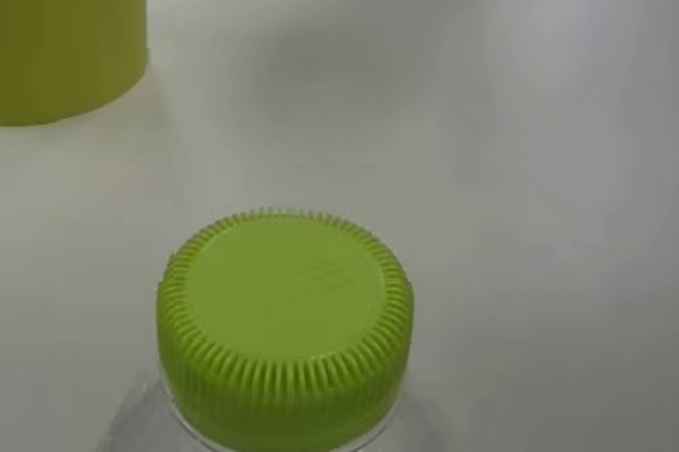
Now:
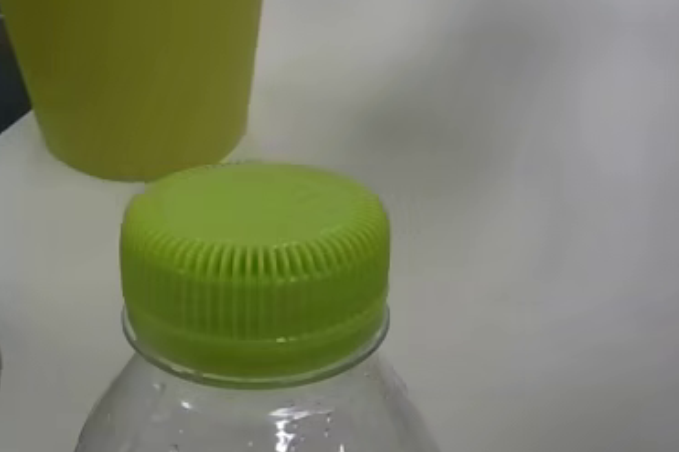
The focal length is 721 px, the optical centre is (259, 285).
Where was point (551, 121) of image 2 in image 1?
[471, 39]
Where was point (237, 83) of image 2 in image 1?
[129, 12]
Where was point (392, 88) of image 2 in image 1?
[305, 19]
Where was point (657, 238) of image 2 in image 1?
[585, 142]
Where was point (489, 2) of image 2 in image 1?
out of view
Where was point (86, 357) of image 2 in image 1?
out of view
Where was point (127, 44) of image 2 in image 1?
out of view
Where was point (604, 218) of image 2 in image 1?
[529, 127]
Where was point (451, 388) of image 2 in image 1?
hidden
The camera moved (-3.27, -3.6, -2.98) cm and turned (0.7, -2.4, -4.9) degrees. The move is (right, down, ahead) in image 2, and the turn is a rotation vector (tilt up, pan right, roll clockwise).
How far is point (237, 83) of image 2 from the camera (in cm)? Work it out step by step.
In image 1: (129, 12)
Lens distortion: small
Corrected for the turn = (129, 12) rotated by (-0.7, 2.4, 4.9) degrees = (184, 15)
Parallax in y = 15 − 83 = -68 px
Pixels from centre = 15 − 285 = -270 px
Depth = (focal length × move down − pixels from centre × move ahead) / parallax = (721 × (-3.6) − (-270) × (-2.98)) / (-68) = (-2595.6 − 804.6) / (-68) = -3400.2 / (-68) = 50.0 cm
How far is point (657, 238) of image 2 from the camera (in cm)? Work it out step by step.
In image 1: (585, 142)
Lens distortion: small
Corrected for the turn = (585, 142) rotated by (-0.7, 2.4, 4.9) degrees = (632, 178)
Parallax in y = 178 − 238 = -60 px
Pixels from centre = 178 − 285 = -107 px
Depth = (focal length × move down − pixels from centre × move ahead) / parallax = (721 × (-3.6) − (-107) × (-2.98)) / (-60) = (-2595.6 − 318.86) / (-60) = -2914.46 / (-60) = 48.6 cm
